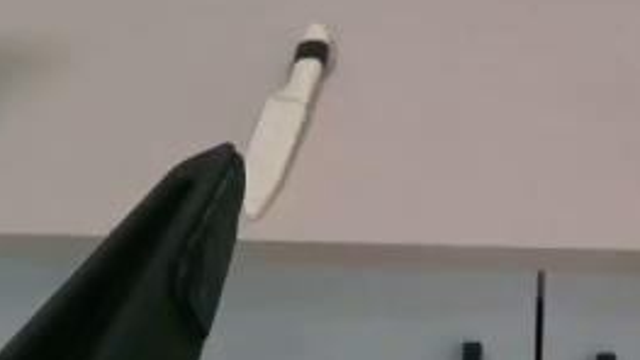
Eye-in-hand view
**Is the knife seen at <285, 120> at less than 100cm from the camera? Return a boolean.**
True

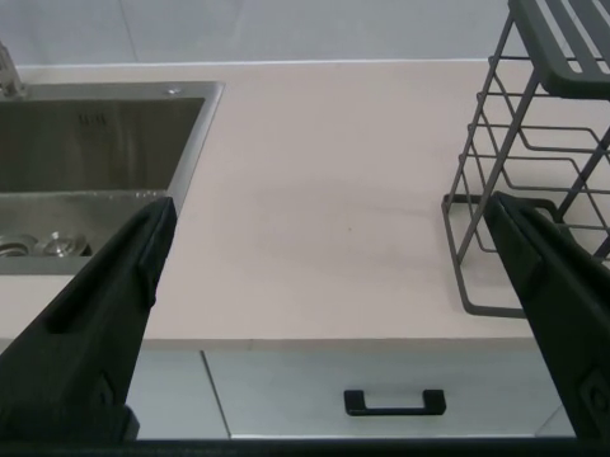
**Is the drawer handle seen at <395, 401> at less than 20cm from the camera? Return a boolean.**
False

